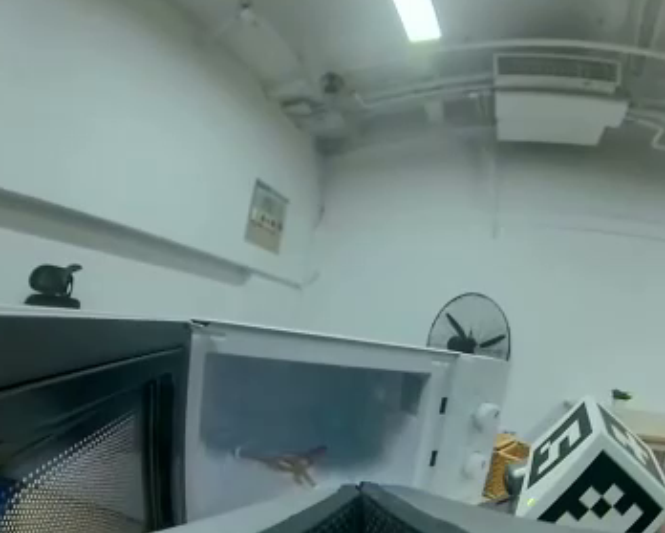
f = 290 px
(1) Please tell me the depth of the surface at (490, 117) as seen from the camera. In feet, please. Tell me briefly.
Solution: Depth: 7.9ft.
(2) the surface at (354, 155) further than 20ft from cam
Solution: No.
(3) How far back from the lens is the surface at (499, 142)? In feet, please. Tell me briefly.
Solution: The camera is 8.0ft from the surface at (499, 142).
(4) The surface at (278, 266) to the surface at (499, 142), how far? In feet, please. Tell me briefly.
Solution: 7.7ft or so.
(5) How far into the scene is the surface at (278, 266), counting from the camera? In feet, please. Tell me briefly.
Solution: About 9.0ft from the camera.
(6) Is it the surface at (602, 501) or the surface at (115, 186) that's farther from the camera? Tell me briefly.
Solution: The surface at (115, 186) is deeper.
(7) How far does the camera sit from the surface at (199, 463)? In feet, please. Tell me briefly.
Solution: Maybe 0.8ft.
